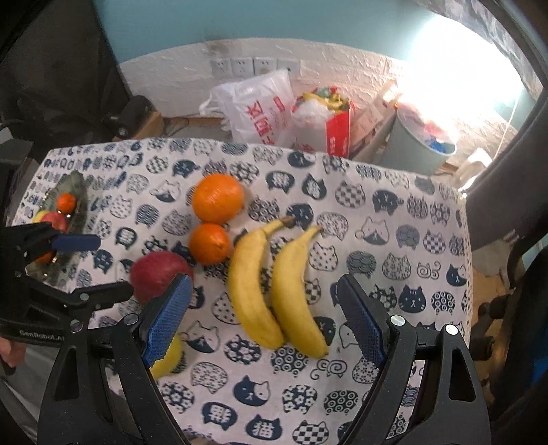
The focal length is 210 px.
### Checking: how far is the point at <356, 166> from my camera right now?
27.2 centimeters

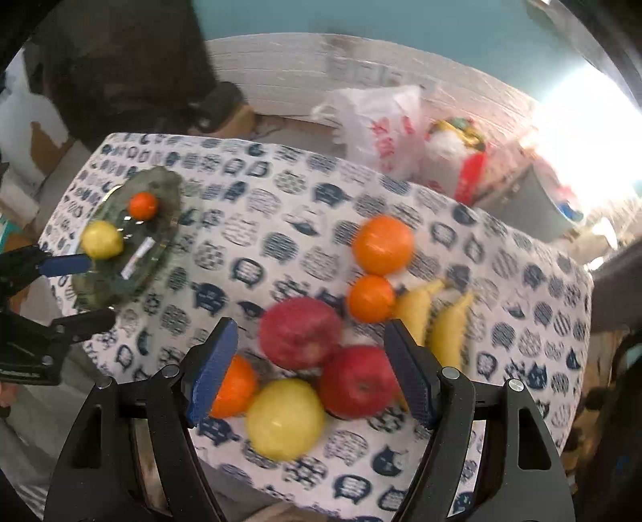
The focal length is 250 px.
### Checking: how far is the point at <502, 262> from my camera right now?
24.5 centimeters

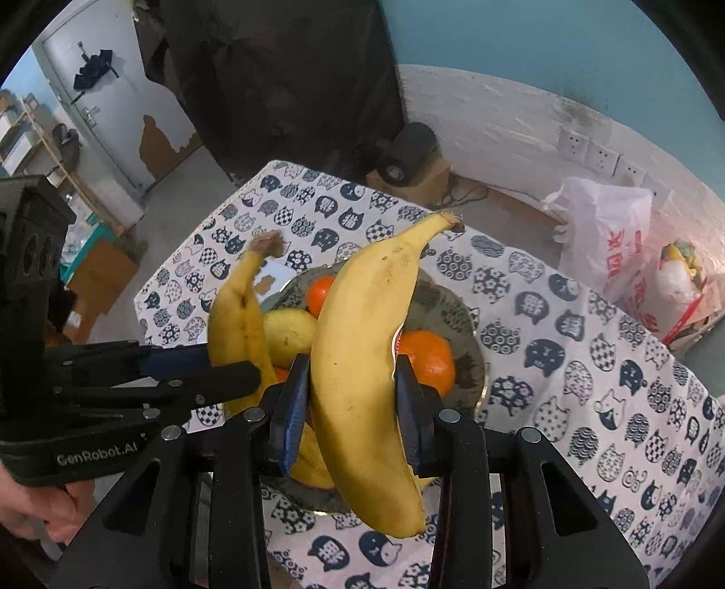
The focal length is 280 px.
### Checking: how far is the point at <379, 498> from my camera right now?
8.7 centimeters

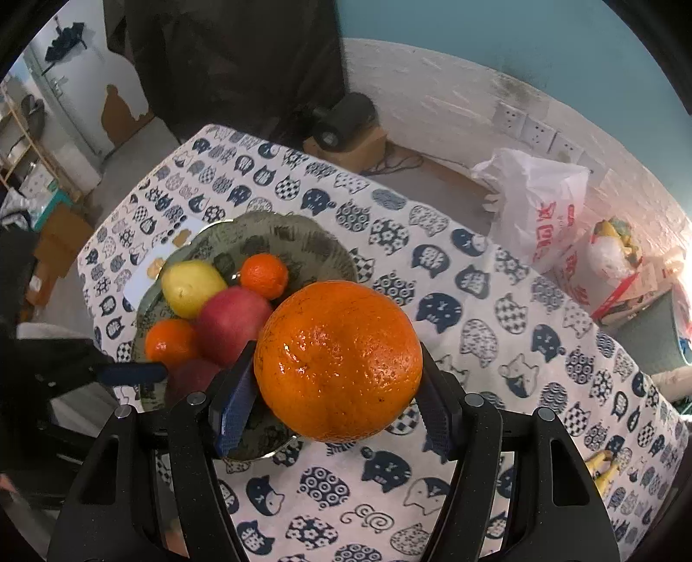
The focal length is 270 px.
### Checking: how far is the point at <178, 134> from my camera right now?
92.5 centimeters

